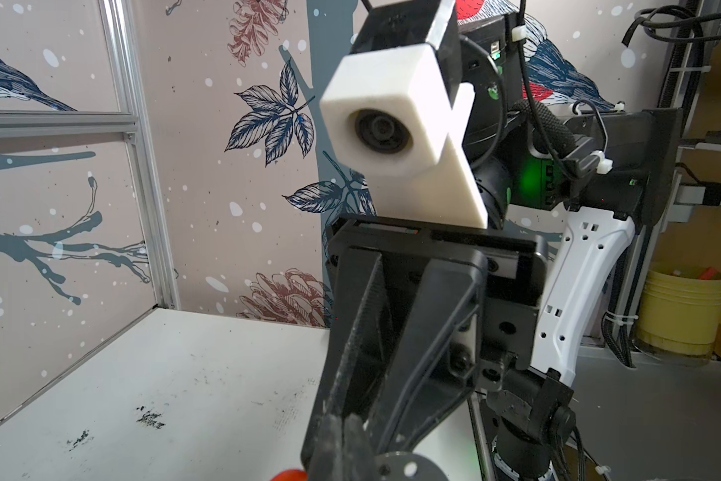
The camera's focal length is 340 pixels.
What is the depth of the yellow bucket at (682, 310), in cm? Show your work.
True size ≈ 15.4 cm
Opposite edges: (671, 352), (690, 267)
Apparent size = √((690 - 671)² + (352 - 267)²) = 87 px
Distance = focal length · true size / apparent size = 340 · 15.4 / 87 = 60.2 cm
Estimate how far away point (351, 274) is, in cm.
14.4
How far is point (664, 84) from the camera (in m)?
0.533
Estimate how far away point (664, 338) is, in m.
0.614
